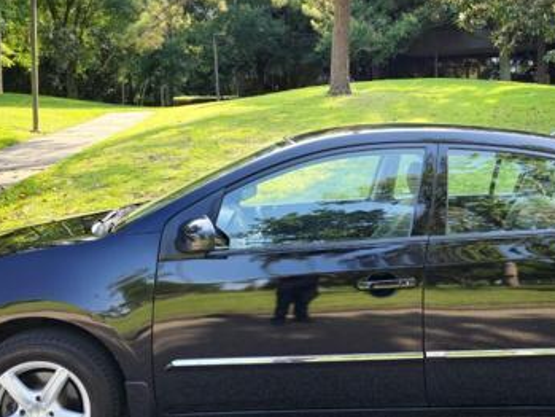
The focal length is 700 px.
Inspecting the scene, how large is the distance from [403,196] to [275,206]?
0.62 meters

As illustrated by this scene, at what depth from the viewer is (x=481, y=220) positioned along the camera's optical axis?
10.6ft

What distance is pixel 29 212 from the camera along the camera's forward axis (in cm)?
939

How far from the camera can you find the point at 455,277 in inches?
122

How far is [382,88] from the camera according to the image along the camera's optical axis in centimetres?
2373

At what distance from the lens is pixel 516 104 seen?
1735 centimetres

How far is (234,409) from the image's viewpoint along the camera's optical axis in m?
3.28

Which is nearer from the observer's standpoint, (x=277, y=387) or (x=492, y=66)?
(x=277, y=387)

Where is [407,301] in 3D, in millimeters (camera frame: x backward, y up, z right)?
(-3114, -414, 585)

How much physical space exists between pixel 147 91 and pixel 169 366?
57.4 metres

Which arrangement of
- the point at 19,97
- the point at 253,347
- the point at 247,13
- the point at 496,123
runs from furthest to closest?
the point at 247,13 → the point at 19,97 → the point at 496,123 → the point at 253,347

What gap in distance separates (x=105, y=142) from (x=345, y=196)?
1355cm

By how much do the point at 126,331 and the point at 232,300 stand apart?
0.48 m

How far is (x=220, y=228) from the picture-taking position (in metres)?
3.33

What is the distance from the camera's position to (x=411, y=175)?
3.29 metres

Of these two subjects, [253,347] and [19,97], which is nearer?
[253,347]

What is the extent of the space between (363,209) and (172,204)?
2.95 feet

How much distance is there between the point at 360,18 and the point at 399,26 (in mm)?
2447

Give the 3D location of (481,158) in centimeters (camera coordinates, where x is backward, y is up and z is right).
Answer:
(-331, 24, 99)

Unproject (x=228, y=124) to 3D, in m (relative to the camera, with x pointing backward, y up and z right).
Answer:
(-16.95, 2.03, -1.18)

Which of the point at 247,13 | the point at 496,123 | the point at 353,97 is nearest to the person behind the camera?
the point at 496,123

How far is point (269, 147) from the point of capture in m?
3.65

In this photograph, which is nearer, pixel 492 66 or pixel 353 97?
pixel 353 97
